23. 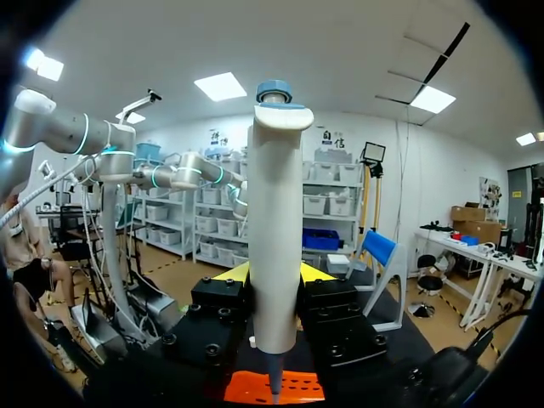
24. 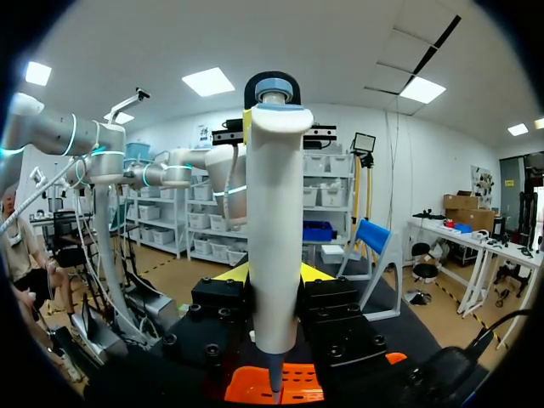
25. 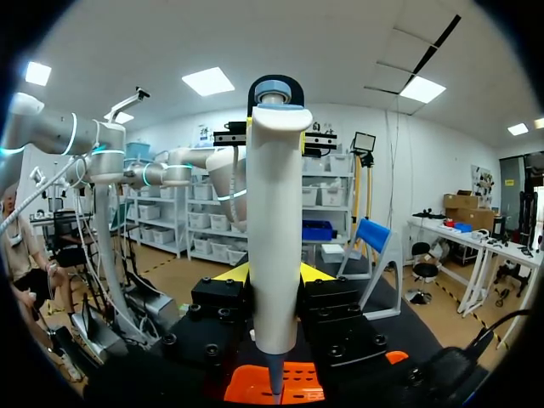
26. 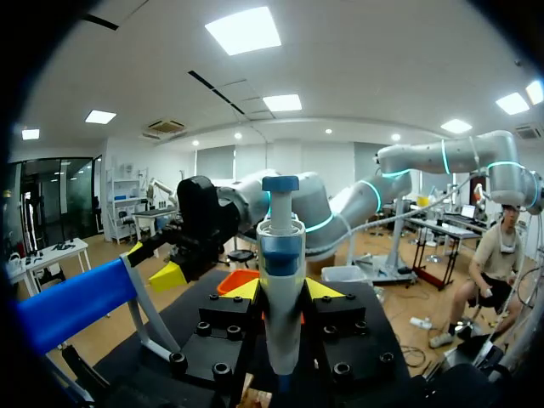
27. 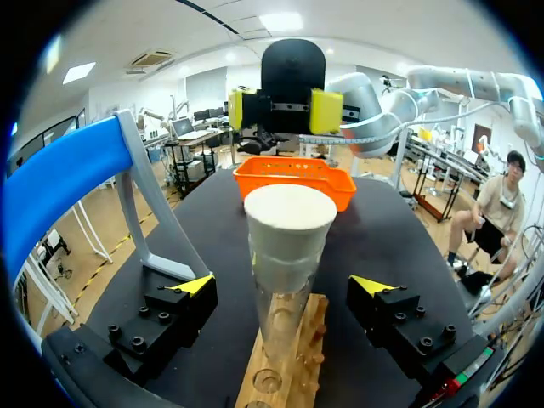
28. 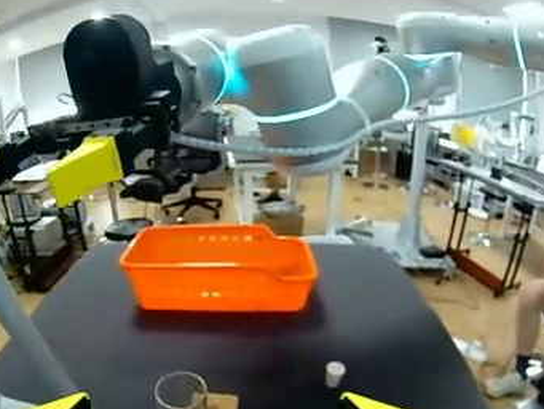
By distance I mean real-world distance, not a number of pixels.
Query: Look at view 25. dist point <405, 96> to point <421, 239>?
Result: 7.7 ft
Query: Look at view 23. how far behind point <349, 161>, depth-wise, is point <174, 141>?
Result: 2.5 ft
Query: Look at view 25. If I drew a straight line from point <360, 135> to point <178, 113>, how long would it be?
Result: 10.8 ft
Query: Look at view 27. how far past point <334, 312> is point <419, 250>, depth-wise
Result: 0.3 ft
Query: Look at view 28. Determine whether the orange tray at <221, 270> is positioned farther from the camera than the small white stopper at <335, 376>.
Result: Yes
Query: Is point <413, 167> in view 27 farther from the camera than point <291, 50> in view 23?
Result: Yes
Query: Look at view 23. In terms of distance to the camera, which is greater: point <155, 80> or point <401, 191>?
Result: Point <401, 191>
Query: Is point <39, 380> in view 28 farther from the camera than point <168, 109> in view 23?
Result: No
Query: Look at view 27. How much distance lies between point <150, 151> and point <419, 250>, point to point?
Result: 17.6 ft
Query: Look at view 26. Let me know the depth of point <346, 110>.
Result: 9.5 ft
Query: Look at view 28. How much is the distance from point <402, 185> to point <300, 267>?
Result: 15.0 ft
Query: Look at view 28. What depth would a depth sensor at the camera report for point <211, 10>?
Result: 14.7 ft
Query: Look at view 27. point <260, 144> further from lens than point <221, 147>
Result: No
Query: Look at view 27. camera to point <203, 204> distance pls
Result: 1.5 ft
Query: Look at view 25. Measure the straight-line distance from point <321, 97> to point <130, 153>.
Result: 12.2 ft
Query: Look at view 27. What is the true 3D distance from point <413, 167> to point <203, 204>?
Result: 15.5 ft
